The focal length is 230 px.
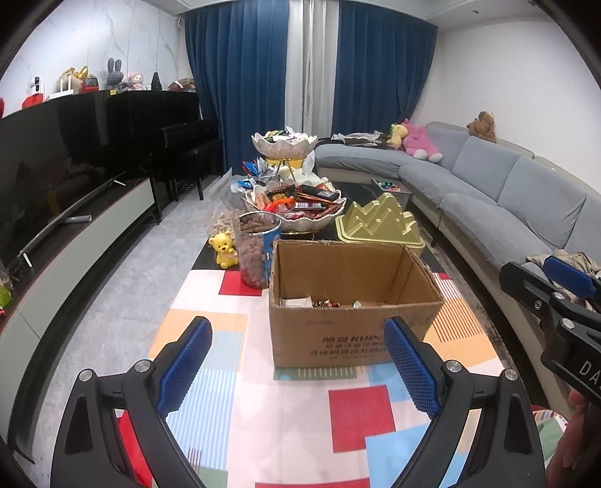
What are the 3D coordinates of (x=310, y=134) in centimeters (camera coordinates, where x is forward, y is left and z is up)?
(234.8, -13.7, 135.2)

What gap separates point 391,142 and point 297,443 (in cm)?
255.2

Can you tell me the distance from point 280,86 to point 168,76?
1339mm

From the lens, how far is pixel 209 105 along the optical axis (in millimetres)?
2145

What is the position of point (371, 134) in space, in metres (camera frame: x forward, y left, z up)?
(2.156, -0.789, 1.298)

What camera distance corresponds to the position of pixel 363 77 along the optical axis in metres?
1.980

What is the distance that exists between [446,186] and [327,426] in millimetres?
1532

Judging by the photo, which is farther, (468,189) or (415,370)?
(468,189)

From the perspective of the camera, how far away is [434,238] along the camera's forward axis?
138.8 cm

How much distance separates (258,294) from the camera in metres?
0.479

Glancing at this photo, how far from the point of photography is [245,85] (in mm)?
1991

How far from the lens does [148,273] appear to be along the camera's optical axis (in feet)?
3.642

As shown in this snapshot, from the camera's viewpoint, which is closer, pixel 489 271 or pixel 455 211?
pixel 489 271

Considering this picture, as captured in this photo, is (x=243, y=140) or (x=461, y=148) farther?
(x=243, y=140)

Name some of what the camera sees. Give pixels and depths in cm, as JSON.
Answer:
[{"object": "patterned cloth", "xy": [286, 420], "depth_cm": 26.8}, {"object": "box", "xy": [349, 297], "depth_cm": 43.9}, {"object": "jar", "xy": [257, 252], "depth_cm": 43.9}]

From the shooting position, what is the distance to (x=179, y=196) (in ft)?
6.773

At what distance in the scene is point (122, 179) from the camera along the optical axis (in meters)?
1.306

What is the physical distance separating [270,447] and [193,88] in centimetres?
303.1
